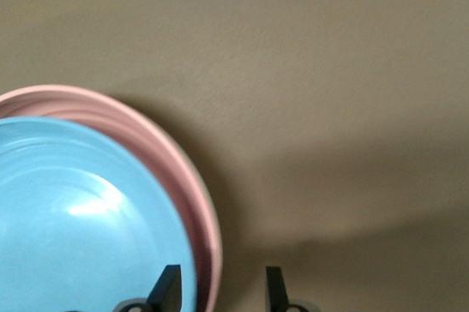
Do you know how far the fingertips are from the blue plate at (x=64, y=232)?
5.0 inches away.
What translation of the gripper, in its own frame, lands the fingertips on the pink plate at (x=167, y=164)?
The gripper should go 1.4 inches left, 2.2 inches up and 1.6 inches forward.
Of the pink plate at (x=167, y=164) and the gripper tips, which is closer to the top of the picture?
The pink plate at (x=167, y=164) is closer to the top edge than the gripper tips.
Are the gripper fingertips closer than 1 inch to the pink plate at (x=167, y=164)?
No
